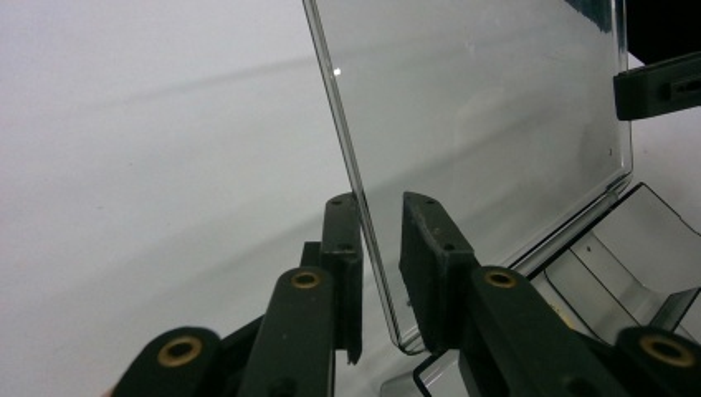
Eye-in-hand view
1. Need the camera-distance difference: the spot at pixel (205,63) minus the spot at pixel (143,341).
3.4in farther.
2. What depth would a depth sensor at the camera report for the spot at pixel (32,341)?
The spot at pixel (32,341) sits about 4.9in away.
3. Is the spot at pixel (273,240) more in the foreground than the spot at pixel (296,118)? Return a boolean.
True
4. How much is the distance from the spot at pixel (205,63) to the spot at pixel (32,341)?
roughly 6.5in
5. What distance separates the spot at pixel (599,326) from the camera?
7.5in, roughly.
6. how far away is the spot at pixel (65,197) from the camera in this shot
That's 6.0in.
7. how far is the spot at pixel (296,118) from the spot at pixel (273,240) in real life
They're about 3.2in apart.
